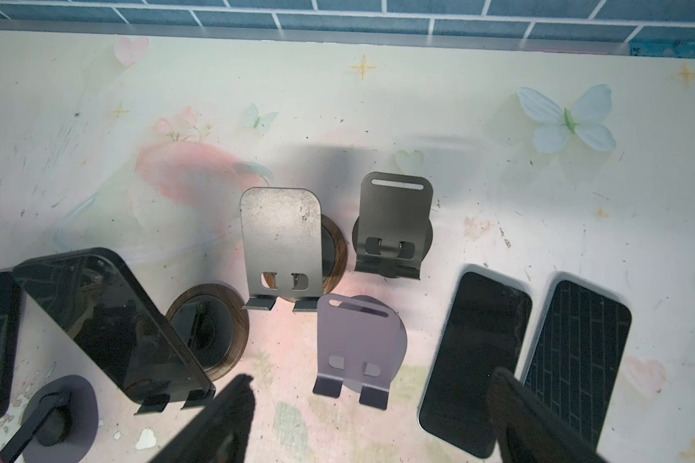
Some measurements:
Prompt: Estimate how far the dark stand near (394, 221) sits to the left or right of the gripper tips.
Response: Compared with the fingertips, the dark stand near (394, 221) sits off to the side by 2.7 centimeters right.

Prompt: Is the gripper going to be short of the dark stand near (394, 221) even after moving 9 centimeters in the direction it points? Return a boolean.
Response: True

